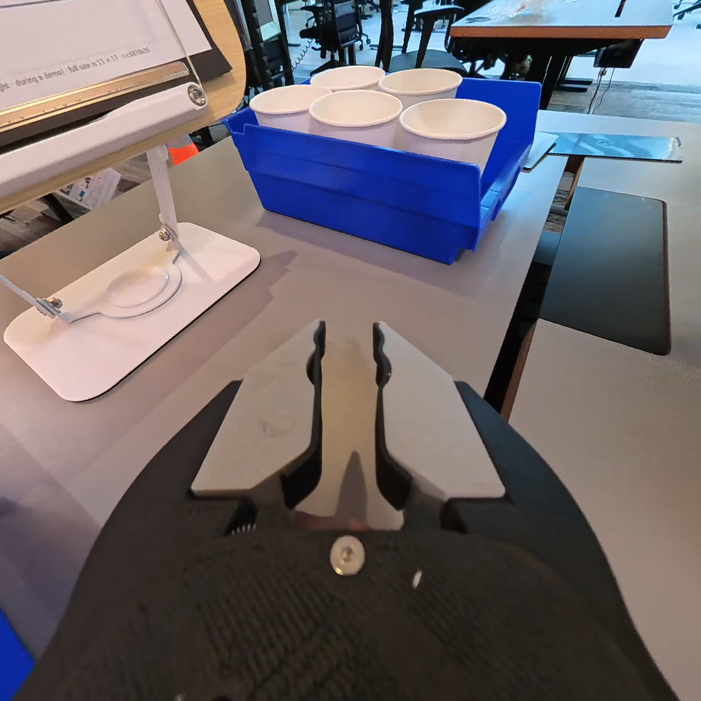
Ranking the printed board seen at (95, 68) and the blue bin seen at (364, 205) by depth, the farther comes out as the blue bin.
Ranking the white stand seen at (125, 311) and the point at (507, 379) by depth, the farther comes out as the white stand seen at (125, 311).
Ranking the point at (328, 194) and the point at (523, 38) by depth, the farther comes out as the point at (523, 38).
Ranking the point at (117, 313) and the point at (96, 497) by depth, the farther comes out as the point at (117, 313).
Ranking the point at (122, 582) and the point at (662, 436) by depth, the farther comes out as the point at (662, 436).
